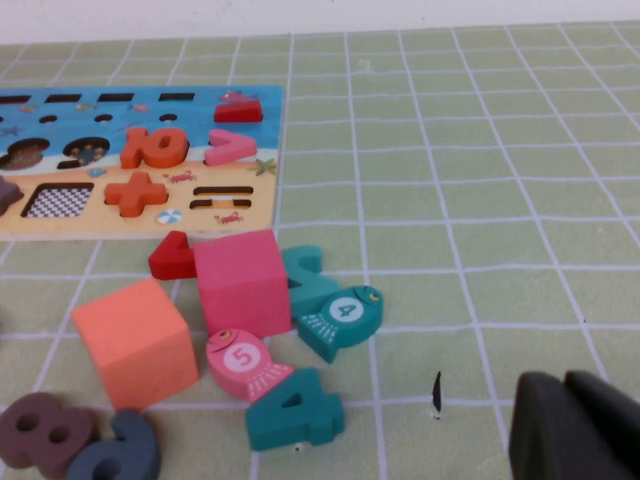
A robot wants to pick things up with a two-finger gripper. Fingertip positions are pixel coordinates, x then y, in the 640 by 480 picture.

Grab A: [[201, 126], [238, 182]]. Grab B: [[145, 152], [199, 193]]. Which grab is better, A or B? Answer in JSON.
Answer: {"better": "A", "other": "misses"}

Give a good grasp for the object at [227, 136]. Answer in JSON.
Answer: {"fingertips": [[199, 133], [254, 171]]}

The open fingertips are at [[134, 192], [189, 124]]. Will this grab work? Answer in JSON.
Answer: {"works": false, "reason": "blocked"}

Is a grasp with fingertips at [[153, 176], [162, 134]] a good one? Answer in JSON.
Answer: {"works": true}

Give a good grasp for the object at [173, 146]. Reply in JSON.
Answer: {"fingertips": [[112, 155], [201, 154]]}

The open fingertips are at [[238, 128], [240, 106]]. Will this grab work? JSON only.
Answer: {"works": true}

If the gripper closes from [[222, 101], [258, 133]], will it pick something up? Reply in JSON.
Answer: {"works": true}

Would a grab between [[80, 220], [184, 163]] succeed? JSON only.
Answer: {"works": false, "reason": "blocked"}

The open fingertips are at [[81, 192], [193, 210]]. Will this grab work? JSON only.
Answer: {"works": true}

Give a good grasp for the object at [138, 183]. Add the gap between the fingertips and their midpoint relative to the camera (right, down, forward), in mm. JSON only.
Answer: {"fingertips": [[97, 219], [174, 183]], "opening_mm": 52, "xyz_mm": [-104, -28, 363]}

